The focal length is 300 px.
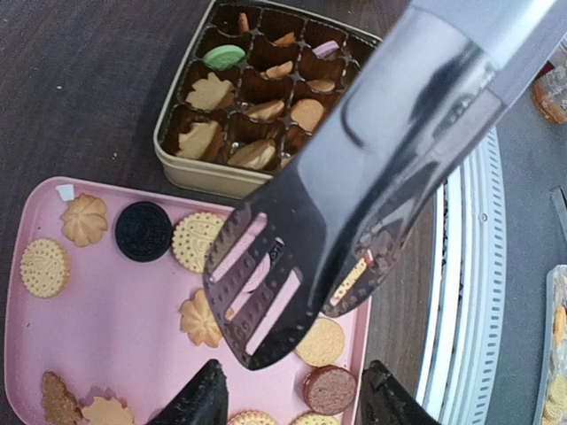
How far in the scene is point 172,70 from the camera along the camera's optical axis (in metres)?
0.252

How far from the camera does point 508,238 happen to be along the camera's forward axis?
12.59 inches

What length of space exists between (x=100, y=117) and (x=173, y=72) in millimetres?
83

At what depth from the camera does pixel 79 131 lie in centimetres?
21.8

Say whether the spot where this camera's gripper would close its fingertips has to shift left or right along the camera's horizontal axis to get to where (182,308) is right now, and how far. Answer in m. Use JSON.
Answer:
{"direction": "left", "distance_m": 0.084}

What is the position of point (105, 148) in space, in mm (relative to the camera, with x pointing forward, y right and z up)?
(222, -163, 64)

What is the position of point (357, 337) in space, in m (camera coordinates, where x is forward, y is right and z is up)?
(0.241, 0.057, -0.100)

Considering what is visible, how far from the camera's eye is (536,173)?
1.215ft

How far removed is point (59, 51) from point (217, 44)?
0.193m

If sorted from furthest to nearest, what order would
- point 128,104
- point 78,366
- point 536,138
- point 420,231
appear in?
1. point 536,138
2. point 420,231
3. point 128,104
4. point 78,366

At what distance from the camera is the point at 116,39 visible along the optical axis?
243mm

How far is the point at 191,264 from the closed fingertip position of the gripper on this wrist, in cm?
14.3

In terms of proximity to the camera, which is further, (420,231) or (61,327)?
(420,231)

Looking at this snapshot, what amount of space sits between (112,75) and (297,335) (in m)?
0.294

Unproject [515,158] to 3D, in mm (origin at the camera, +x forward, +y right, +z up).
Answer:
(359, 339, 97)

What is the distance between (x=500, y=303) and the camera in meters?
0.297

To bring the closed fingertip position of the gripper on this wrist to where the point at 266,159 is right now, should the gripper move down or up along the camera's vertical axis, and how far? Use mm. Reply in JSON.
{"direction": "up", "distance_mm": 99}

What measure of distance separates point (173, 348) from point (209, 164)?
0.141 meters

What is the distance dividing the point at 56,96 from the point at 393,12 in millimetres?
458

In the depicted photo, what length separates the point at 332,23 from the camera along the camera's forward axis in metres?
0.245

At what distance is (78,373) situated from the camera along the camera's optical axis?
0.580 ft

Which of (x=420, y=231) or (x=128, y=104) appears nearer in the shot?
(x=128, y=104)

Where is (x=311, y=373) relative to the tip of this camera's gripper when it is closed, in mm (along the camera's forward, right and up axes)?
(131, 15, -71)

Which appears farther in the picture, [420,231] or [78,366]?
[420,231]

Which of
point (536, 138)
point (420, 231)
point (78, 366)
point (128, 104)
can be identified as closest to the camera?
point (78, 366)

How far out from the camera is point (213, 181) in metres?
0.207

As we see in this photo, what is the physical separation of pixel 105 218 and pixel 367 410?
0.224 meters
